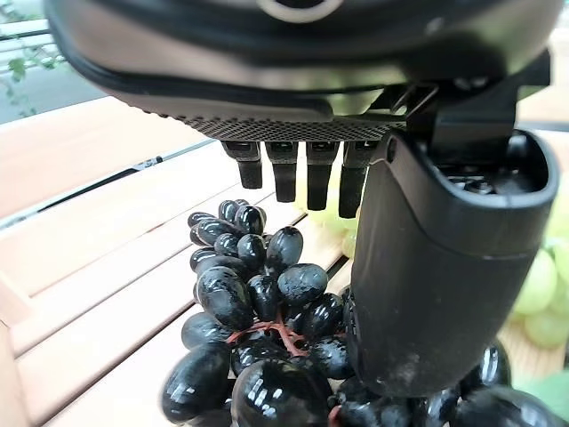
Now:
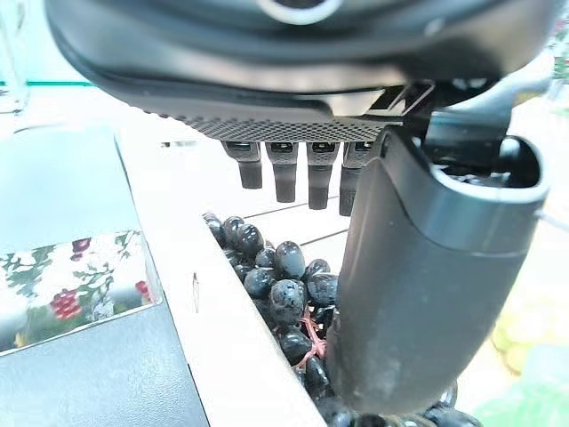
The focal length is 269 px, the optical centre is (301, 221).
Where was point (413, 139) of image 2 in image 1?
on the gripper
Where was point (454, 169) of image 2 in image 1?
on the gripper
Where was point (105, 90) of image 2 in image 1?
on the gripper
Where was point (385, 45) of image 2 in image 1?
on the gripper
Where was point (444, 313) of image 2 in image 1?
moved
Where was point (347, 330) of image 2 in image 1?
on the gripper
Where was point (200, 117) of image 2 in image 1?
on the gripper
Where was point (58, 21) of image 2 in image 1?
on the gripper
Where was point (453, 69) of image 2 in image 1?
on the gripper
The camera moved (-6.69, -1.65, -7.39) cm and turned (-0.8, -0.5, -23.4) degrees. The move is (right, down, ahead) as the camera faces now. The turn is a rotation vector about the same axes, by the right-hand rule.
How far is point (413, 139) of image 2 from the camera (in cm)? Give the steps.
Match in image 1: it moves with the camera, so can't triangulate
Depth by eye ≈ 5.4 cm
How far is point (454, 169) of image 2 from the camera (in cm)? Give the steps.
Match in image 1: it moves with the camera, so can't triangulate
Depth by eye ≈ 5.5 cm
